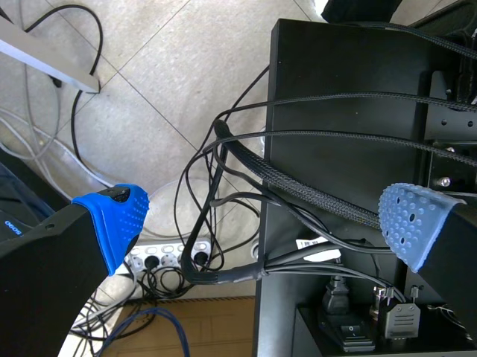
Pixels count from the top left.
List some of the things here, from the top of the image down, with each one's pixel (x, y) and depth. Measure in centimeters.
1. black cable: [440, 42]; 26.1 cm
2. black cable: [273, 176]; 26.6 cm
3. black cable: [313, 217]; 27.3 cm
4. white power strip: [168, 253]; 75.4 cm
5. black cable: [302, 267]; 28.1 cm
6. white cable: [130, 291]; 78.1 cm
7. black power plug: [335, 300]; 28.6 cm
8. blue cable: [165, 313]; 72.9 cm
9. brown cardboard box: [218, 327]; 68.9 cm

